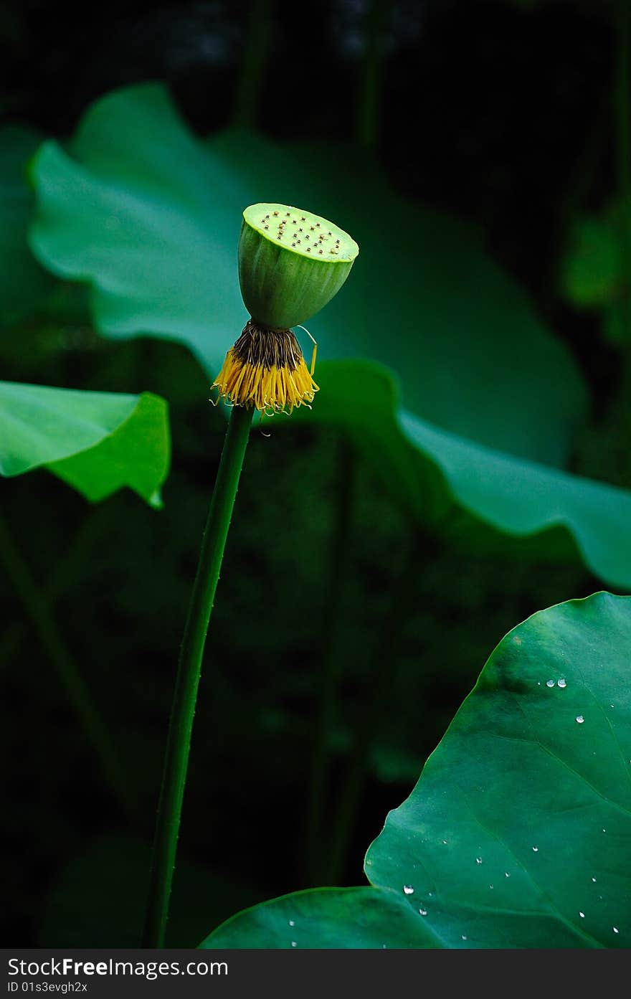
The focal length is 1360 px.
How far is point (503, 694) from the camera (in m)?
0.645
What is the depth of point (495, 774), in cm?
63.0
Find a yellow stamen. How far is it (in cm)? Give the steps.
Location: (266, 371)
Endpoints: (224, 361), (318, 386)
Size in pixels = sqrt((318 - 224)^2 + (386 - 361)^2) = 97 px
Physical size: about 3.9 cm
Depth = focal length * physical size / size in pixels = 1360 * 3.9 / 97 = 54.7 cm
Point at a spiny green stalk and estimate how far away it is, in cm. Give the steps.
Location: (190, 678)
Endpoints: (145, 945), (238, 409)
Size in pixels = sqrt((238 - 145)^2 + (945 - 409)^2) = 544 px
Physical size: about 23.5 cm
Depth = focal length * physical size / size in pixels = 1360 * 23.5 / 544 = 58.8 cm
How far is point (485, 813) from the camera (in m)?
0.622
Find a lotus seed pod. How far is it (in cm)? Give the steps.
Location: (290, 264)
Endpoints: (274, 328), (303, 210)
Size in pixels = sqrt((303 - 274)^2 + (328 - 210)^2) = 122 px
Physical size: about 4.8 cm
Depth = focal length * physical size / size in pixels = 1360 * 4.8 / 122 = 53.5 cm
